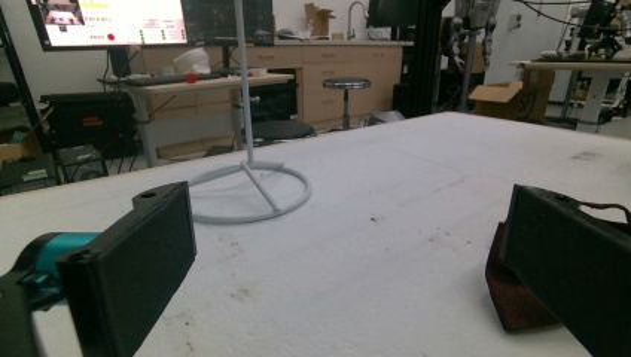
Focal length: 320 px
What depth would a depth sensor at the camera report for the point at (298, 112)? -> It's roughly 3.32 metres from the lens.
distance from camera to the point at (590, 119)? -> I'd estimate 1.86 metres.
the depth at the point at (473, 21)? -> 3.72 metres or so.
